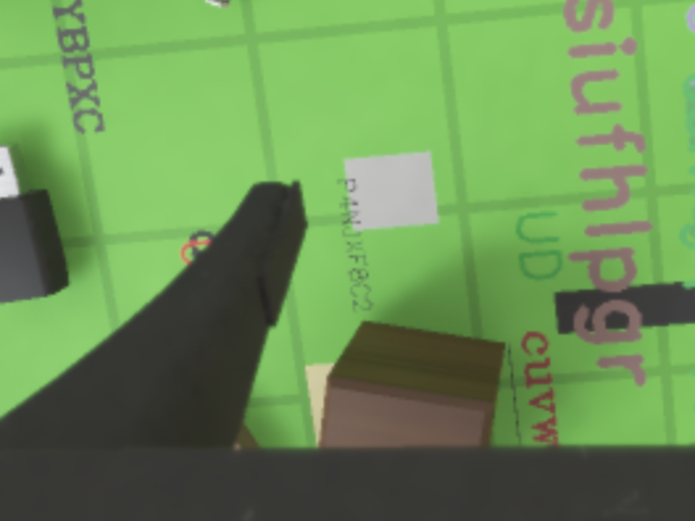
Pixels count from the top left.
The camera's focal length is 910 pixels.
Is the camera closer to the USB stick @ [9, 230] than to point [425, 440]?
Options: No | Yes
No
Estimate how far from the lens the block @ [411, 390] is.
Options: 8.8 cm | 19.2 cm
19.2 cm
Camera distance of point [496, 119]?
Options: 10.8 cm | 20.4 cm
20.4 cm
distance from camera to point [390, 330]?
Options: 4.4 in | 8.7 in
8.7 in
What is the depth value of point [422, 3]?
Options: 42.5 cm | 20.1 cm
20.1 cm
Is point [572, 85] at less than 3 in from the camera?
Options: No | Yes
No
